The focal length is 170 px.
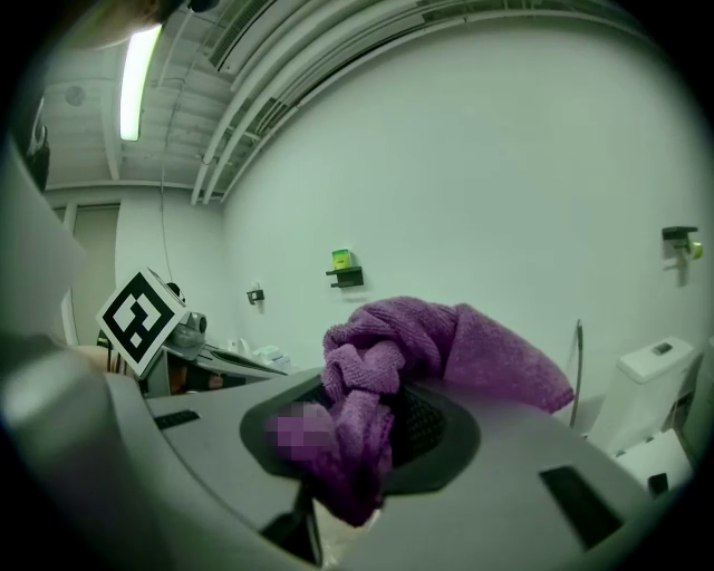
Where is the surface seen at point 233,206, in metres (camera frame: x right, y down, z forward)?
(-1.666, -1.038, 1.785)

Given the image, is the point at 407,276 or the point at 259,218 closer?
the point at 407,276

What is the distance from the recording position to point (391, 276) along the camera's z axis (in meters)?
0.796

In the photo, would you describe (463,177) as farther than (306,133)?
No

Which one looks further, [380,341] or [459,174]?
[459,174]

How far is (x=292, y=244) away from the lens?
1.163 meters

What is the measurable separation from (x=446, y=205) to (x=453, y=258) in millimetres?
224

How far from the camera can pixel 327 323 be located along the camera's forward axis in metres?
1.066

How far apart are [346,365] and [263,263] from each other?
1630 mm

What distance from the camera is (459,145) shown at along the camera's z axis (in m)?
0.546

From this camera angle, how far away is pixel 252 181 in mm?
1469

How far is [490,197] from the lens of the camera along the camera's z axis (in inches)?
20.74

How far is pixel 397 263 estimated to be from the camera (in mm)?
773

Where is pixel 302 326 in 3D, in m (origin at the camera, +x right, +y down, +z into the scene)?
(-0.434, 0.306, 1.213)

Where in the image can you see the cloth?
[417, 351]

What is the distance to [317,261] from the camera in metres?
1.046

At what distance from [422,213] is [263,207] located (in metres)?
1.407

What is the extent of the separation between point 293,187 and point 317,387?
137.6 centimetres
